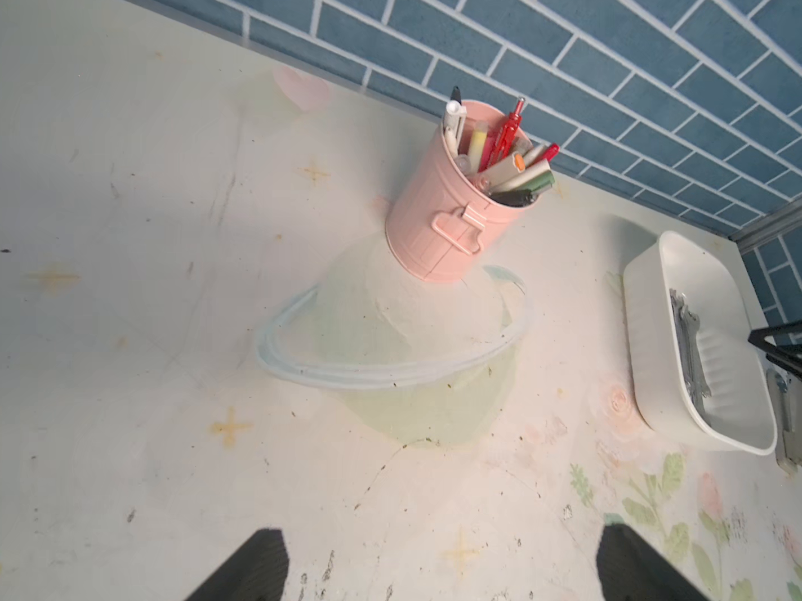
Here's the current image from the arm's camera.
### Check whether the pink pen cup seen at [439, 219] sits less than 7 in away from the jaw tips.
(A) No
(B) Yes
A

